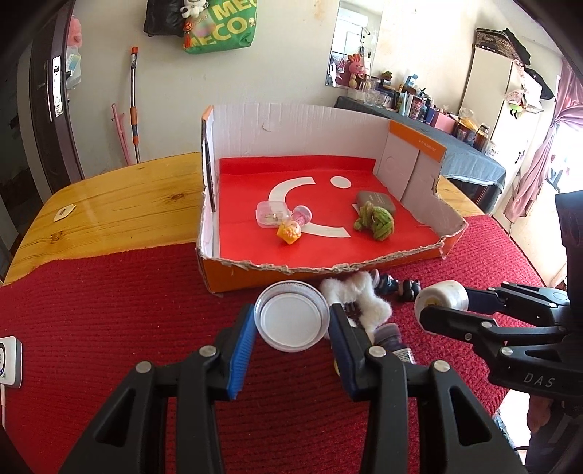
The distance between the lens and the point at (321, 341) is 15.8 centimeters.
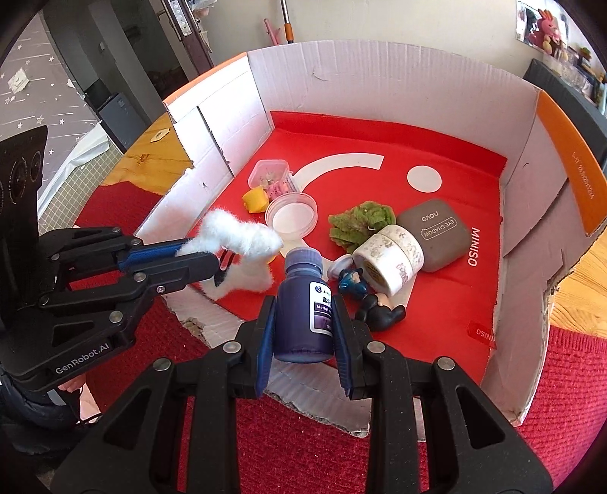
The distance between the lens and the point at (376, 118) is 19.4 centimeters.
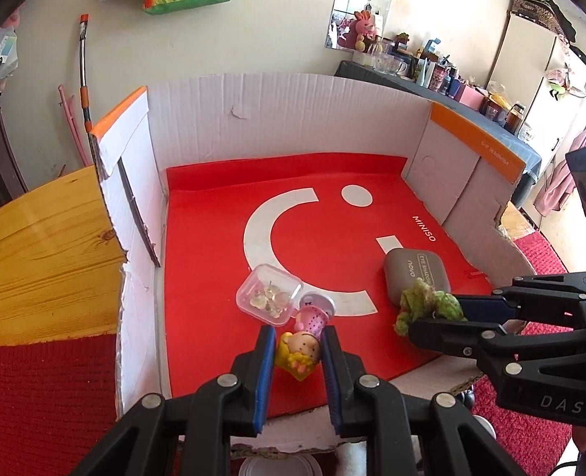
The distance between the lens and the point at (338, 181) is 25.9 centimeters.
